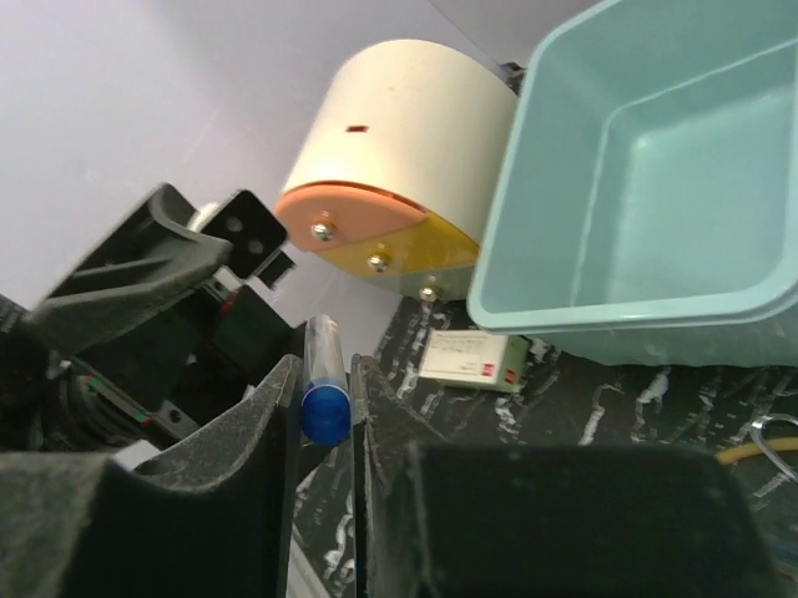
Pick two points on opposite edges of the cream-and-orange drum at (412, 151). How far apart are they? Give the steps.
Real size ≈ 25.3 cm
Edges: (360, 276), (455, 51)
Size in pixels = sqrt((455 - 360)^2 + (276 - 51)^2) = 244 px
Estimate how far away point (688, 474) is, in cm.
3.3
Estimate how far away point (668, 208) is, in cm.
47.3
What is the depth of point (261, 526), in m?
0.073
